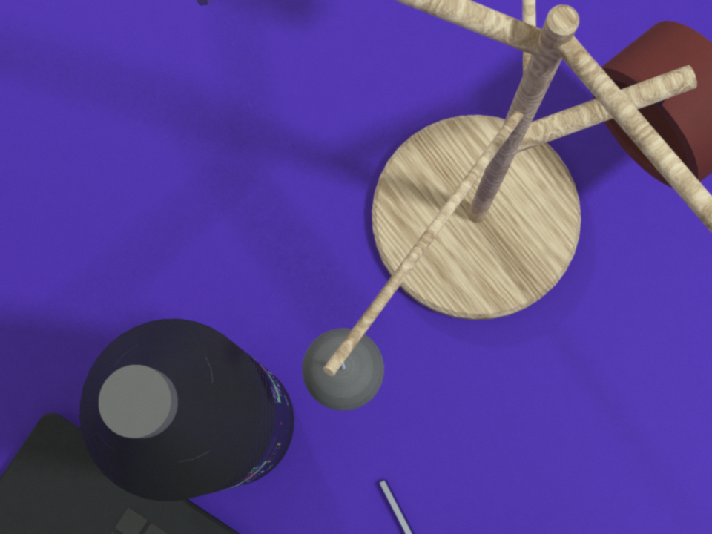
What's the camera depth reading for the bottle at (182, 412) (cm)? Reply in plain English. The distance between the lens and the bottle at (182, 412) is 46.7 cm.
So how far away from us is the ball at (346, 380) in this picture (cm)? Reply in plain English. From where the picture was taken, the ball at (346, 380) is about 50.0 cm away.
What distance separates the surface at (216, 477) from the camera (cm)? Reply in plain English. The scene depth at the surface at (216, 477) is 50.7 cm.
